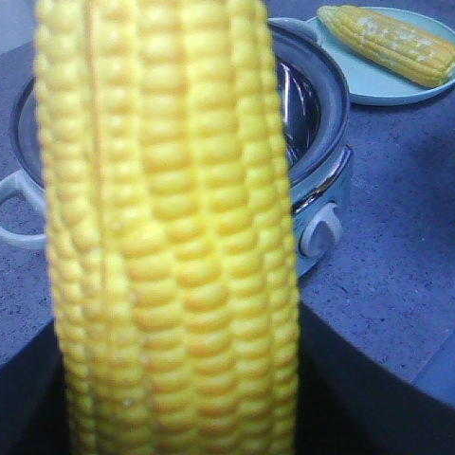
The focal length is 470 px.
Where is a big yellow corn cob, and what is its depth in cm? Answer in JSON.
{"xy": [172, 261], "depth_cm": 7.6}
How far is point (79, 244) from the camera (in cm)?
8.0
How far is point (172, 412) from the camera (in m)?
0.080
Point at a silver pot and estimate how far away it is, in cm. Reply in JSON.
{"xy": [314, 89], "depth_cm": 34.3}
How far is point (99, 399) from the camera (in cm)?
8.4
